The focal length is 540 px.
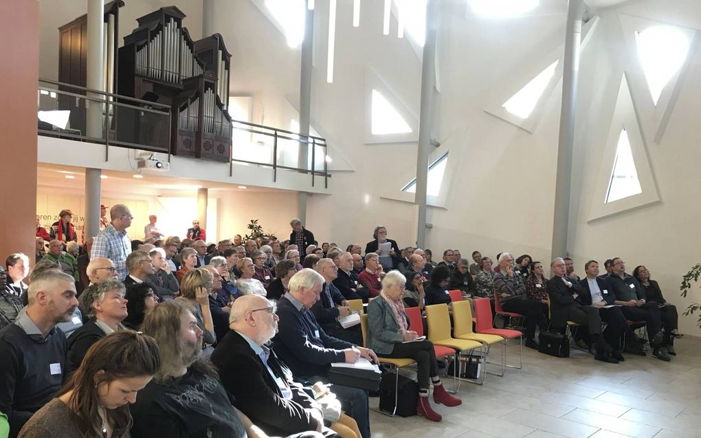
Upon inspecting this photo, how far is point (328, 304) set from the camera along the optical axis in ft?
16.2

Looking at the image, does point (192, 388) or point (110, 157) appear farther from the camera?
point (110, 157)

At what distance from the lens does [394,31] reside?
38.4 ft

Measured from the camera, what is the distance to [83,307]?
111 inches

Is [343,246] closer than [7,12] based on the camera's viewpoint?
No

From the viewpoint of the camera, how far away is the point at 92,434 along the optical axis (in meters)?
1.55

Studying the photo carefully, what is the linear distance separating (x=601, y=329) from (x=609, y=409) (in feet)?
7.28

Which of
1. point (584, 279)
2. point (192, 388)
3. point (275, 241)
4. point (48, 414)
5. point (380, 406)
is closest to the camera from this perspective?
point (48, 414)

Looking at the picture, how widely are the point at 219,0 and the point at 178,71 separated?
13.4 feet

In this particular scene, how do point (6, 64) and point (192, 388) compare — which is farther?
point (6, 64)

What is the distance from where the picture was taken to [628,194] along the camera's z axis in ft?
29.6

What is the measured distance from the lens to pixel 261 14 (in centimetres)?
1372

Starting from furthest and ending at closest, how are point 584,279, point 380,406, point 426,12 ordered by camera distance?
point 426,12 > point 584,279 > point 380,406

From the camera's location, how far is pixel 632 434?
4109 mm

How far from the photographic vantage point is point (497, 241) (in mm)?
10461

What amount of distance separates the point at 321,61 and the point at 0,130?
8955 millimetres

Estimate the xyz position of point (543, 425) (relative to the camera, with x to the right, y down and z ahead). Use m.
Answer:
(1.52, 1.63, 4.22)

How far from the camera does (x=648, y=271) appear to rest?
25.9ft

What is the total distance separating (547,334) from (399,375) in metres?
2.83

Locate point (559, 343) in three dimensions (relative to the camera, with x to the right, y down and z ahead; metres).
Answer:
(2.62, 1.56, 6.72)

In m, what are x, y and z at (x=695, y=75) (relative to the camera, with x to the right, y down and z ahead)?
(5.38, -2.23, 8.36)

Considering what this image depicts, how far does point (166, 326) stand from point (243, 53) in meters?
13.0

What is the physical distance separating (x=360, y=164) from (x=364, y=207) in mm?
984
